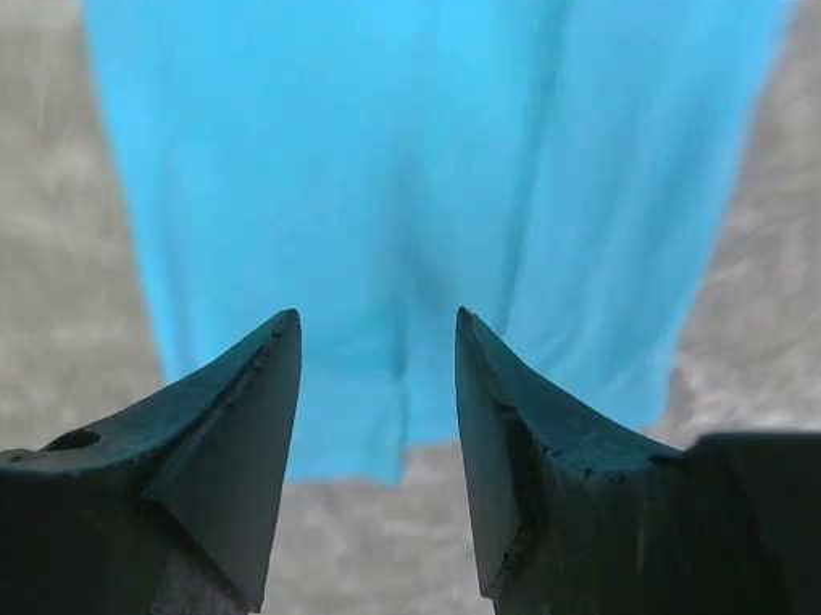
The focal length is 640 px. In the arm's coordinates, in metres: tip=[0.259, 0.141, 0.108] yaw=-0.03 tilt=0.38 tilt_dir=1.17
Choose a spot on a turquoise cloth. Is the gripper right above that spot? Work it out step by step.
Turquoise cloth: pixel (405, 94)
Going straight down, the gripper lands at: (347, 169)
Offset right in the image ≈ 0.021 m
Offset up in the image ≈ 0.028 m
Image right, in the arm's axes = (cos(yaw), sin(yaw)) = (cos(-0.03), sin(-0.03)) = (1.000, -0.030)
Image up, in the arm's axes = (-sin(yaw), cos(yaw)) = (0.030, 1.000)
Move = offset right × image right + offset up × image up = 0.021 × (1.000, -0.030) + 0.028 × (0.030, 1.000) = (0.022, 0.027) m
New position = tip + move = (0.259, 0.141) + (0.022, 0.027) = (0.281, 0.168) m
Distance to move = √(0.022² + 0.027²) = 0.035 m
Lined up (within 0.02 m)? 0.035 ≥ 0.02, so no
